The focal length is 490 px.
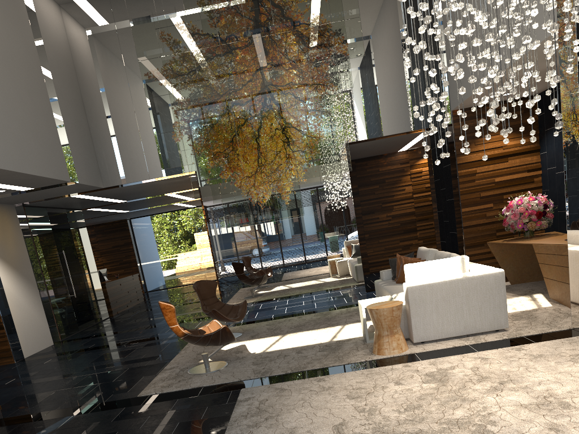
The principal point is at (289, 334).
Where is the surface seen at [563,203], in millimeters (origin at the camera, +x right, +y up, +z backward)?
(4035, 1930, -7182)

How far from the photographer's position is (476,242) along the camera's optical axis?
7.92m

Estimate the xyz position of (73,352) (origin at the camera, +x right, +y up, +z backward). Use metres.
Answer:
(-3.80, -0.33, -8.59)

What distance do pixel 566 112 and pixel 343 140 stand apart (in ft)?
13.5

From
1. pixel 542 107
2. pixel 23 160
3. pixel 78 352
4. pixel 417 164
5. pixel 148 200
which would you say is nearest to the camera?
pixel 23 160

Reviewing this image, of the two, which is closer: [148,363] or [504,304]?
[504,304]

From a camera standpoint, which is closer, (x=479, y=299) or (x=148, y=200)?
(x=479, y=299)

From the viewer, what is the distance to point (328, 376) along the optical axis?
15.8 feet

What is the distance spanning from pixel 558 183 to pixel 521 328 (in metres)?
3.26

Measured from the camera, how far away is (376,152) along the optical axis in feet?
36.4

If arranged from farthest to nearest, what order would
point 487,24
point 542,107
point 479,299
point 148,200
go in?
point 148,200 → point 542,107 → point 479,299 → point 487,24

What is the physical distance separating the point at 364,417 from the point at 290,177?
563 centimetres

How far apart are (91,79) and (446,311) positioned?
7.72 meters

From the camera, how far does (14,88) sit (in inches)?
264

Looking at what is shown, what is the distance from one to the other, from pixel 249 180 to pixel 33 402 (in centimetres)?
483

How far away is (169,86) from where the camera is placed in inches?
313

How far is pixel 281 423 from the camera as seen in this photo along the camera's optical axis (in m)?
3.85

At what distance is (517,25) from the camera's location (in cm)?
275

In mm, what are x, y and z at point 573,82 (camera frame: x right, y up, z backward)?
(2498, 2216, -4287)

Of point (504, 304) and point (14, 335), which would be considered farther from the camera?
point (14, 335)

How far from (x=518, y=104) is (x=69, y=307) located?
387 inches

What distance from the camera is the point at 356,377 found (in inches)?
183

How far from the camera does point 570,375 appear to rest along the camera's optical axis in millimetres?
3801
